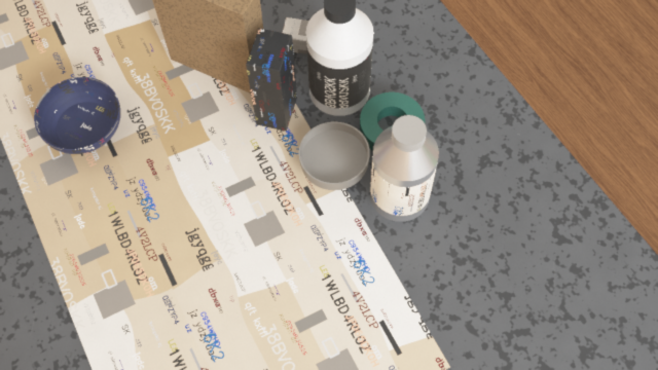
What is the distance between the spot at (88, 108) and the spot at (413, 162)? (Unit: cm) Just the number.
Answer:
37
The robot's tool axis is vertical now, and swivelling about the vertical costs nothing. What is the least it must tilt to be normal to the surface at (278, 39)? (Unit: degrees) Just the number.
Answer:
0
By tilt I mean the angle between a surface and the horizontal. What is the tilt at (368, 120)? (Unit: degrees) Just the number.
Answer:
0
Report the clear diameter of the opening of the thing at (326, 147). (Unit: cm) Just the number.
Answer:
7
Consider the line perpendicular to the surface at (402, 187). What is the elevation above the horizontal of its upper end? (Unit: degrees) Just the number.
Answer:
0
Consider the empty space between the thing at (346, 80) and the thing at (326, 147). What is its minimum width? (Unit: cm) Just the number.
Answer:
2
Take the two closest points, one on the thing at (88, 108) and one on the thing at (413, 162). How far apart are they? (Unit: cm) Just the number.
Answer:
27
